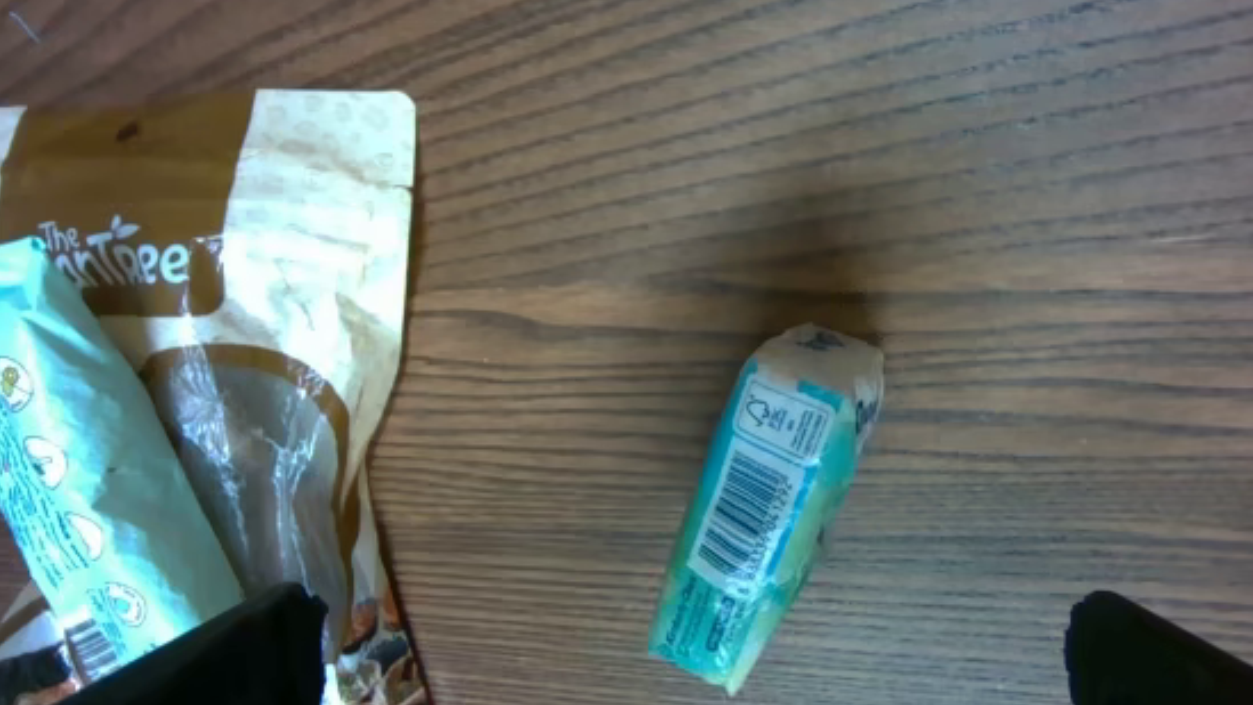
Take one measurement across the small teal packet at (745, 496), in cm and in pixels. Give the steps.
Actual size ~ 2.7 cm
Edge pixels: (701, 479), (824, 528)
Size in pixels = sqrt((824 - 701)**2 + (528 - 479)**2) = 132 px
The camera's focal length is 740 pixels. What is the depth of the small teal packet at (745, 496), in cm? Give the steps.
Distance from the camera = focal length * actual size / size in pixels = 740 * 2.7 / 132 = 15.1 cm
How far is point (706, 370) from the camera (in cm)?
20.2
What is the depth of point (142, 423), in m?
0.181
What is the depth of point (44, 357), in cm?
16.4
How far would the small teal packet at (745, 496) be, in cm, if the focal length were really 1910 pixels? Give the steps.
Distance from the camera = focal length * actual size / size in pixels = 1910 * 2.7 / 132 = 39.1 cm
